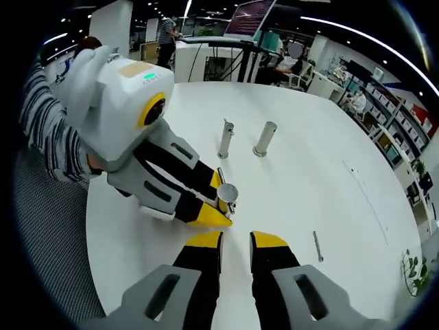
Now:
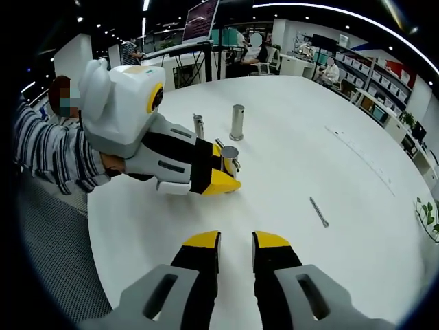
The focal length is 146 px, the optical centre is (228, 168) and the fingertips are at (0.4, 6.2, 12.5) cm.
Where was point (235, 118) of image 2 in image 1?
[264, 135]
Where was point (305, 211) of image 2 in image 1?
[306, 243]
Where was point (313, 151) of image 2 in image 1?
[327, 185]
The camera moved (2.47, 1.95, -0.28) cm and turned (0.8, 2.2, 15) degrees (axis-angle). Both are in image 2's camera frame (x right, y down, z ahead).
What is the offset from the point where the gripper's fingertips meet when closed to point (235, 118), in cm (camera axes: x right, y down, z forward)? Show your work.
Same point in image 1: (264, 135)
Lens distortion: too large to triangulate
Depth ~ 23.8 cm
Right of the camera ~ 1.2 cm
Down from the camera ~ -8.4 cm
Offset = (right, down, depth) - fingertips = (1.2, -8.4, 23.8) - (0.4, 6.2, 12.5) = (0.8, -14.6, 11.3) cm
Would the fingertips close on that exact spot? no
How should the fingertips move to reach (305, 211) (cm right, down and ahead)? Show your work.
Same point in image 1: (306, 243)
Lens distortion: too large to triangulate
Depth ~ 17.6 cm
Right of the camera ~ 10.8 cm
Down from the camera ~ 6.0 cm
Offset = (right, down, depth) - fingertips = (10.8, 6.0, 17.6) - (0.4, 6.2, 12.5) = (10.4, -0.2, 5.1) cm
Would the fingertips close on that exact spot? no
